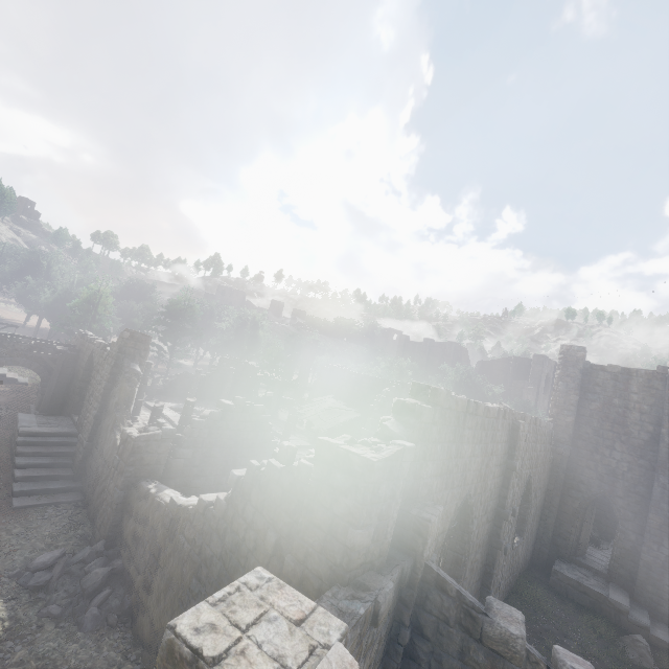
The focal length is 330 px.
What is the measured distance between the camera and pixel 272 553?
6.84m

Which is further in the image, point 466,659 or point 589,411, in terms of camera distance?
point 589,411

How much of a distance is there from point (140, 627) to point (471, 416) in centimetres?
1096

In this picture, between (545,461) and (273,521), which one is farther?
(545,461)

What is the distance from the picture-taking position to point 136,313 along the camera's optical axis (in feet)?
174

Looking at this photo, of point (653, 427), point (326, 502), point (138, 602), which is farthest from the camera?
point (653, 427)

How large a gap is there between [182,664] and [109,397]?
1600 cm

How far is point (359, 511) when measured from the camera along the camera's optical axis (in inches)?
215

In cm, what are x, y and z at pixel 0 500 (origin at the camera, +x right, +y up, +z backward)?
(-1335, -662, -1338)

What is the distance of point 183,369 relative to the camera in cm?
5797

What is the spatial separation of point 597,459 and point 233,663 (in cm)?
2305

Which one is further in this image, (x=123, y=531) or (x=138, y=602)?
(x=123, y=531)

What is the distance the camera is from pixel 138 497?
1137cm

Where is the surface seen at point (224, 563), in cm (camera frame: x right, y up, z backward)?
(-261, -543, -792)

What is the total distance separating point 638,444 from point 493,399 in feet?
56.9

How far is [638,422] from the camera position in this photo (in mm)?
18312

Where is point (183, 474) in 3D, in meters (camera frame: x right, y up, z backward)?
(-6.21, -5.74, -13.76)

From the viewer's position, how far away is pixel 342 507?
18.7 ft

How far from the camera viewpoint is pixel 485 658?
238 inches

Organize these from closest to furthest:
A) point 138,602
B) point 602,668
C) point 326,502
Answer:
1. point 326,502
2. point 138,602
3. point 602,668

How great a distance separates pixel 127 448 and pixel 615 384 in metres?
24.8

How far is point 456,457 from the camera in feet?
29.9

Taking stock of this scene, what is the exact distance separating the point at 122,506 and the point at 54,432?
8.77 metres
